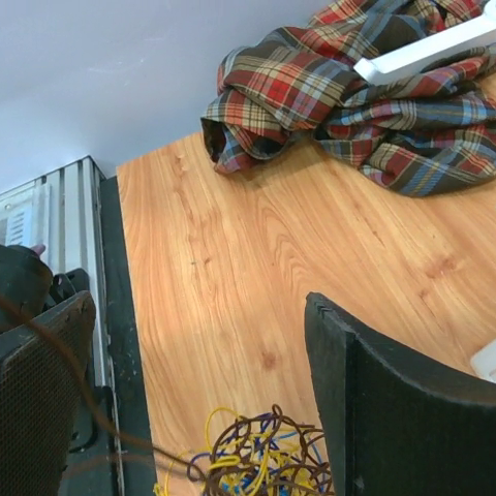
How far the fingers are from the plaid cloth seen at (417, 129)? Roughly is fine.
Roughly 37 cm.

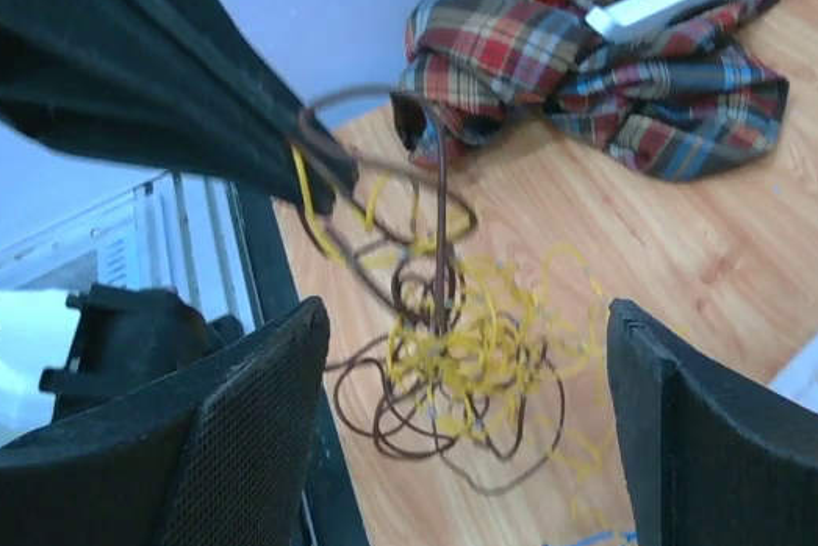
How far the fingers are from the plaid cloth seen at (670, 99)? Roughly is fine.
Roughly 41 cm.

